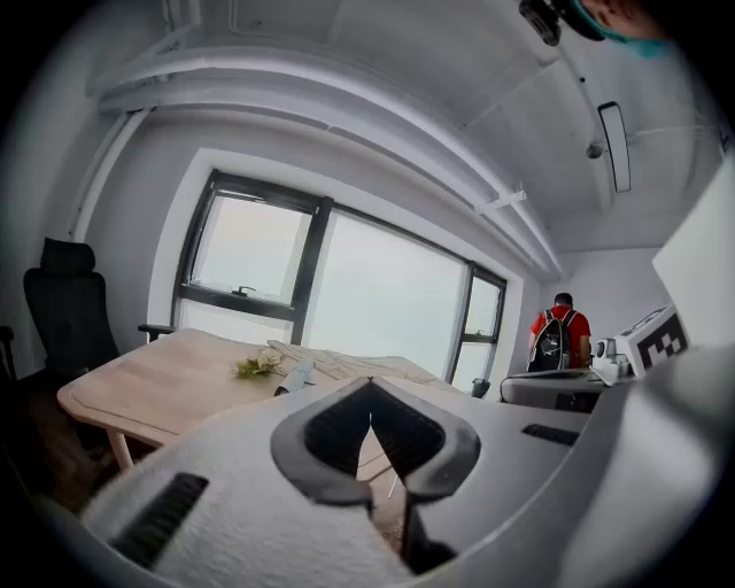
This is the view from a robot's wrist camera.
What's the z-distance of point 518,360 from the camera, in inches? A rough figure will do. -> 79 in
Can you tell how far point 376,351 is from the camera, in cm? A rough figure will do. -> 150 cm
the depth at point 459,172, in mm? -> 964 mm
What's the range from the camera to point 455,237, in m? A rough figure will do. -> 1.39 m
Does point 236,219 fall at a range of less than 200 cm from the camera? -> yes
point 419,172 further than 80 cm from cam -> yes
